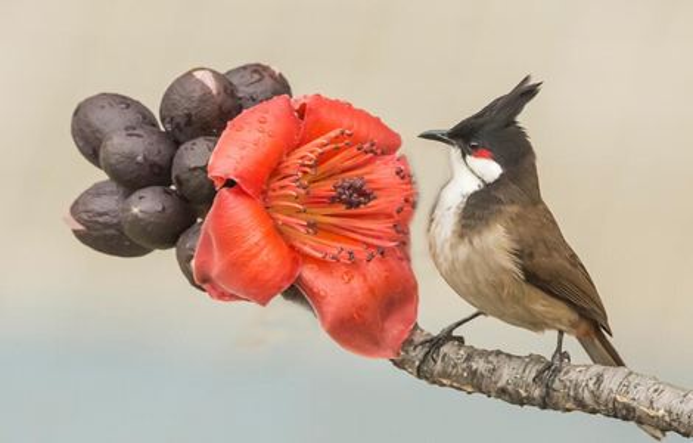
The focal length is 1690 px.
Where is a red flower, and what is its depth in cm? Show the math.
Location: (313, 219)
Opposite edges: (248, 110), (395, 355)
Size in the image = sqrt((395 - 248)^2 + (355 - 110)^2) = 286 px
True size: about 12.9 cm
Depth = focal length * true size / size in the image = 1690 * 12.9 / 286 = 76.2 cm
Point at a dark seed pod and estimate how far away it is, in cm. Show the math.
Location: (106, 121)
Opposite edges: (72, 136), (143, 105)
Size in the image = sqrt((143 - 72)^2 + (136 - 105)^2) = 77 px
True size: about 3.6 cm
Depth = focal length * true size / size in the image = 1690 * 3.6 / 77 = 79.0 cm
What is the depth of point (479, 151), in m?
0.863
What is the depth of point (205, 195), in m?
0.752
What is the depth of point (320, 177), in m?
0.802
